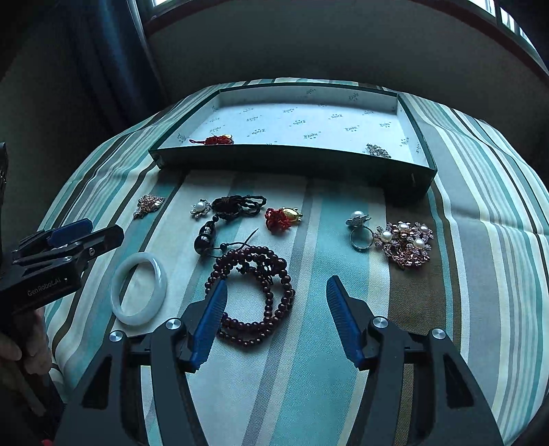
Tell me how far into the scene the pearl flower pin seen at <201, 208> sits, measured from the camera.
The scene depth at the pearl flower pin seen at <201, 208> is 19.0 cm.
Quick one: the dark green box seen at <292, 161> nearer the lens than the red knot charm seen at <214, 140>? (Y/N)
Y.
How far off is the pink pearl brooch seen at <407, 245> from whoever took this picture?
Relative to the camera, the pink pearl brooch seen at <407, 245> sits at a depth of 13.6 cm.
